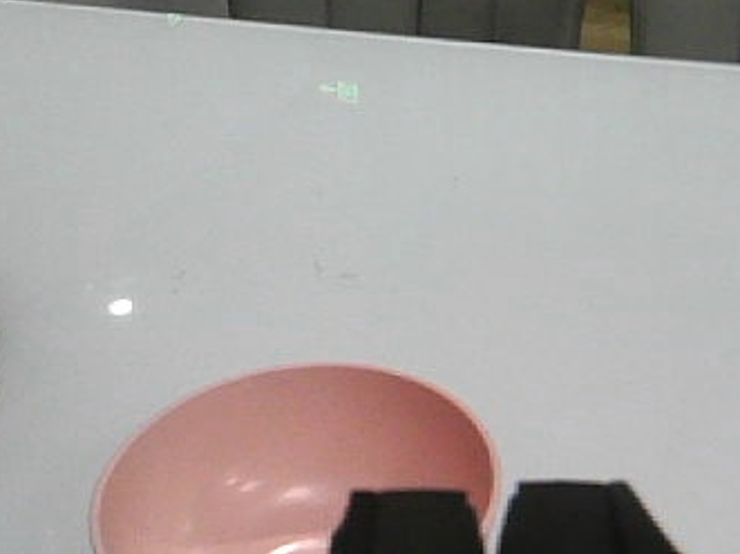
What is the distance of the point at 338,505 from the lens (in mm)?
417

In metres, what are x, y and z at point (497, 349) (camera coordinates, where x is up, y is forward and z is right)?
(-0.035, 0.532, 0.062)

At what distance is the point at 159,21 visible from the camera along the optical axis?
1009 mm

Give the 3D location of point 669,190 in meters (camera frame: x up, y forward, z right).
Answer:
(0.053, 0.667, 0.185)

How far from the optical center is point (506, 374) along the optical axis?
513 mm

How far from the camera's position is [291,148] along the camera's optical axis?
75.4 centimetres

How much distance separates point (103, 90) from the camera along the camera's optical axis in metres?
0.864

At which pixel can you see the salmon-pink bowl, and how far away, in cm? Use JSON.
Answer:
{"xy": [296, 508], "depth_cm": 41.7}

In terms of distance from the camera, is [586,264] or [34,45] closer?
[586,264]

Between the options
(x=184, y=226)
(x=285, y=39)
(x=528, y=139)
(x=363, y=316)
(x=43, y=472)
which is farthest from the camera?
(x=285, y=39)

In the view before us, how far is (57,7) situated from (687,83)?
0.590 m

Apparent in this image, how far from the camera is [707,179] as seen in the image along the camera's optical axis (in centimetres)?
67.6

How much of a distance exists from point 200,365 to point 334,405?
0.129m

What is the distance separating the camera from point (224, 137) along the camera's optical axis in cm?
77.5

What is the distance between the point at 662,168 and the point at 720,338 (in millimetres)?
197

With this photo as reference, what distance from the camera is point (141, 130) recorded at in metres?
0.791

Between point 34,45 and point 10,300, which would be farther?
point 34,45

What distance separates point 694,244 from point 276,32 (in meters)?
0.490
